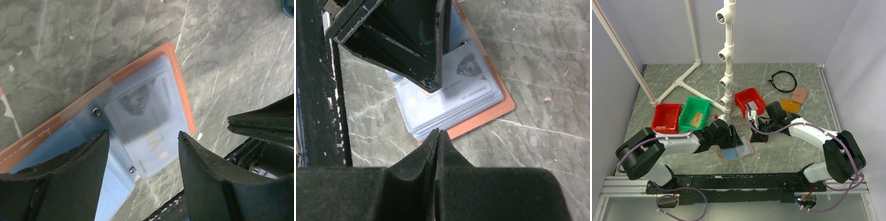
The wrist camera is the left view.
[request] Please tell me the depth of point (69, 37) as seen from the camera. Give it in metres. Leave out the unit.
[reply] 0.118
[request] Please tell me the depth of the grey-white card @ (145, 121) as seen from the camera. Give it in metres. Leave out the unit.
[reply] 0.157
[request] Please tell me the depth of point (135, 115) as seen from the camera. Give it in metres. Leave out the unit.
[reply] 0.149
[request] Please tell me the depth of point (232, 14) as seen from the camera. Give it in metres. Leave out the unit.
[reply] 0.207
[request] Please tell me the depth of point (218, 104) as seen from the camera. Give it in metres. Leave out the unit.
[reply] 0.248
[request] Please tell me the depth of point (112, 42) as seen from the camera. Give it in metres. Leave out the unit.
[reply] 0.135
